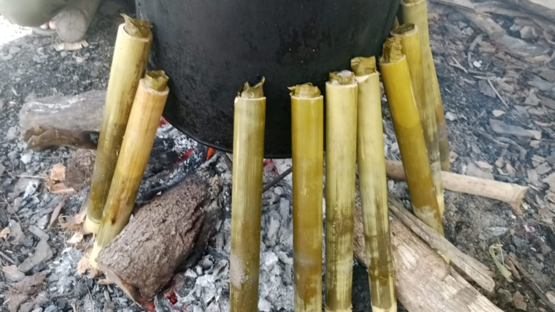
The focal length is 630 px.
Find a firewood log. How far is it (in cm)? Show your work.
Pixel: (164, 235)
Endpoints: (118, 285), (220, 177)
Size in pixels = sqrt((220 - 118)^2 + (285 - 177)^2) = 149 px
Real size: about 27.1 cm
Distance from the camera = focal length * real size / size in pixels = 630 * 27.1 / 149 = 114.6 cm
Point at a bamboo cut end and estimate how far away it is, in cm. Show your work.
Pixel: (305, 91)
Endpoints: (288, 88), (321, 92)
Size in pixels = sqrt((321 - 288)^2 + (92 - 88)^2) = 33 px
Real size: about 5.1 cm
Distance from the camera = focal length * real size / size in pixels = 630 * 5.1 / 33 = 97.4 cm
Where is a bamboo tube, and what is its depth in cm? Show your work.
Pixel: (118, 109)
Endpoints: (89, 231), (138, 19)
Size in pixels = sqrt((138 - 89)^2 + (231 - 19)^2) = 218 px
Real size: about 37.5 cm
Distance from the camera = focal length * real size / size in pixels = 630 * 37.5 / 218 = 108.4 cm
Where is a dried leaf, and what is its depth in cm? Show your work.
Pixel: (497, 263)
Endpoints: (493, 244), (509, 282)
Size in pixels = sqrt((509 - 493)^2 + (282 - 244)^2) = 41 px
Real size: about 8.3 cm
Distance from the camera = focal length * real size / size in pixels = 630 * 8.3 / 41 = 127.5 cm
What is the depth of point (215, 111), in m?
1.034
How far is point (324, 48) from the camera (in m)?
0.956
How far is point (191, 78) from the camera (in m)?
1.013
